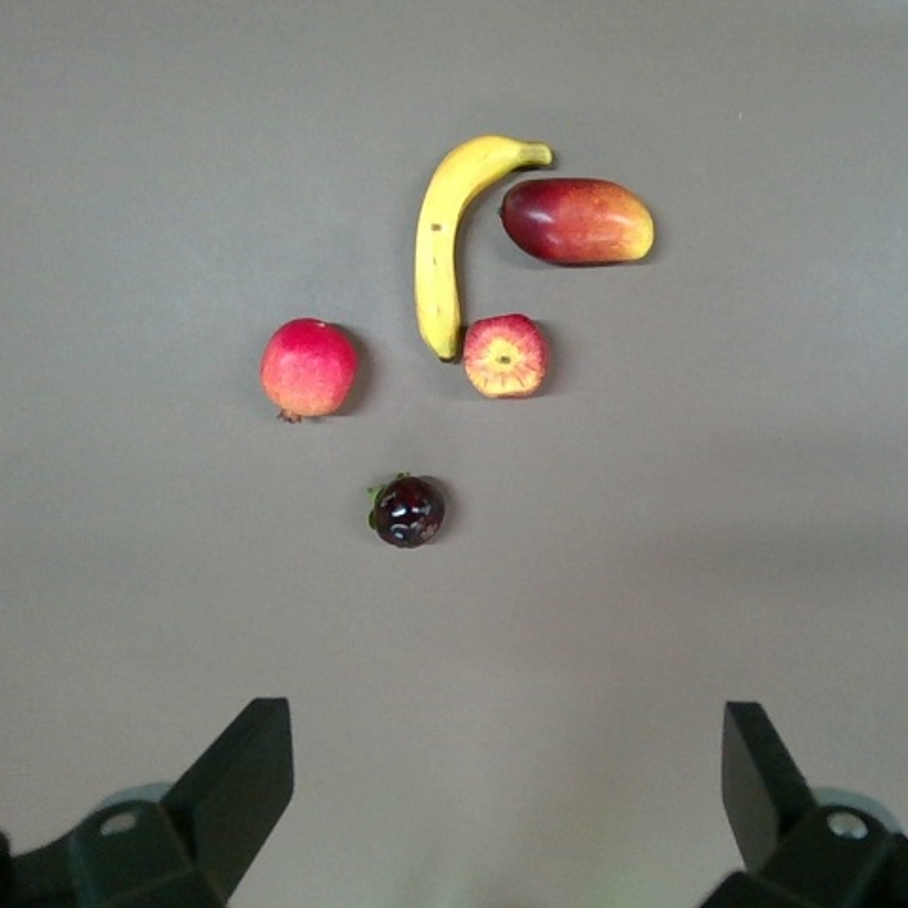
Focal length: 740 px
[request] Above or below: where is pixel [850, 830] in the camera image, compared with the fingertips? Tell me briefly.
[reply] Pixel [850, 830] appears below the fingertips in the camera image.
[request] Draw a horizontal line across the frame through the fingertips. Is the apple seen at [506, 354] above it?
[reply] Yes.
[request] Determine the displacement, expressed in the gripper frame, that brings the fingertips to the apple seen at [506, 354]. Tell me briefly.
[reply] Should be 2.7 cm left, 10.9 cm up and 41.6 cm forward.
